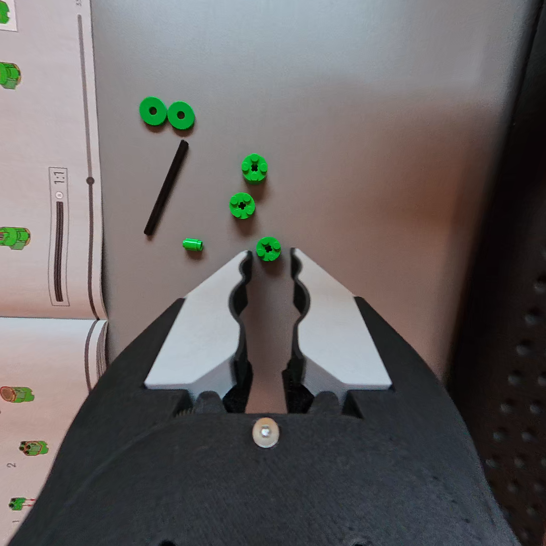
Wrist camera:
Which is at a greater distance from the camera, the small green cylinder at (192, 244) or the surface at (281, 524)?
The small green cylinder at (192, 244)
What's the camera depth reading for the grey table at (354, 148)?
15.2cm
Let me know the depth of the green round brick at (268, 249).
15.2cm
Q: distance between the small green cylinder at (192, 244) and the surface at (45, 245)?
9.2cm
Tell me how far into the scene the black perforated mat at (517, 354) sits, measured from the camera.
15.5cm
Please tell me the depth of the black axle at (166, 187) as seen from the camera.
14.4cm
